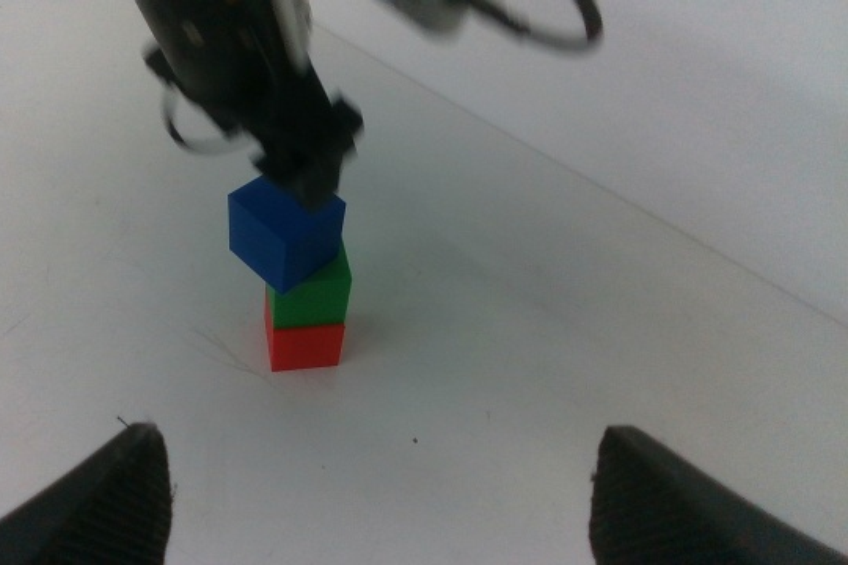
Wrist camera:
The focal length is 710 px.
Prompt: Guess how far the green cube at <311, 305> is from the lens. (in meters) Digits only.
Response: 0.470

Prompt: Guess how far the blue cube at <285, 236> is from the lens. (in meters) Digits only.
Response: 0.410

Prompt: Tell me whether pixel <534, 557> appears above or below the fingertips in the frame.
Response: below

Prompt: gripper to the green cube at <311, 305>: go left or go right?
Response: left

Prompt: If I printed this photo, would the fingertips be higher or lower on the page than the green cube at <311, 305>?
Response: lower

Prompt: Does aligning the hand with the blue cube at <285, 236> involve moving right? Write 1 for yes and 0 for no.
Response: 0

